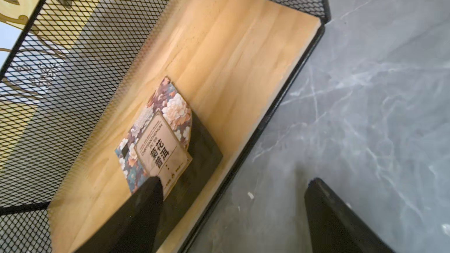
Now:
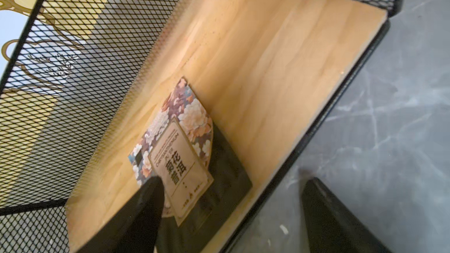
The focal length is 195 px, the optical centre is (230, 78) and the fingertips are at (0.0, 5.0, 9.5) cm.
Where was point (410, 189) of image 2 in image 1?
[338, 148]
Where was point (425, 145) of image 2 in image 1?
[348, 115]
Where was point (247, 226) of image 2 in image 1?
[220, 197]
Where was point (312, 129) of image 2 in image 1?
[270, 111]
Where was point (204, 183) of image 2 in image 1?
[184, 163]
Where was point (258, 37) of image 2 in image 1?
[229, 40]
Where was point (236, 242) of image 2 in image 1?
[212, 213]
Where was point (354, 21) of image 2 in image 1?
[298, 26]
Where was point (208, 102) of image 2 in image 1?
[188, 95]
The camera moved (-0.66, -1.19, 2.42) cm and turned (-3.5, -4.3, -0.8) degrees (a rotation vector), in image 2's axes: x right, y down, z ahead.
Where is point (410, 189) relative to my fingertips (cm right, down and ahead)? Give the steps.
In image 1: (338, 148)
Lens distortion: small
Without the rotation = (338, 148) rotated by (3.5, 4.3, 0.8) degrees = (355, 139)
Parallax in x = 355 - 410 = -55 px
Pixels from centre = 355 - 230 = 125 px
Depth = (focal length * move right - pixels from centre * move ahead) / parallax = (195 * (-0.66) - 125 * 2.42) / (-55) = (-128.7 - 302.5) / (-55) = -431.2 / (-55) = 7.8 cm
Right of the camera ≈ 7.2 cm
Down from the camera ≈ 4.2 cm
From the fingertips = (right, down, depth) - fingertips = (7.2, 4.2, 7.8) - (0.0, 5.0, 9.5) = (7.2, -0.8, -1.7) cm
If I closed now, would that point be between the fingertips? no
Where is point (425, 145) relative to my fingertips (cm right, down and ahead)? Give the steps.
In image 1: (348, 115)
Lens distortion: small
Without the rotation = (348, 115) rotated by (3.5, 4.3, 0.8) degrees = (367, 106)
Parallax in x = 367 - 425 = -58 px
Pixels from centre = 367 - 230 = 137 px
Depth = (focal length * move right - pixels from centre * move ahead) / parallax = (195 * (-0.66) - 137 * 2.42) / (-58) = (-128.7 - 331.54) / (-58) = -460.24 / (-58) = 7.9 cm
Right of the camera = (x - centre x) * depth / focal length = (425 - 230) * 7.9 / 195 = 7.9 cm
Down from the camera = (y - centre y) * depth / focal length = (145 - 78) * 7.9 / 195 = 2.7 cm
From the fingertips = (right, down, depth) - fingertips = (7.9, 2.7, 7.9) - (0.0, 5.0, 9.5) = (7.9, -2.3, -1.6) cm
If I closed now, would that point be between the fingertips? no
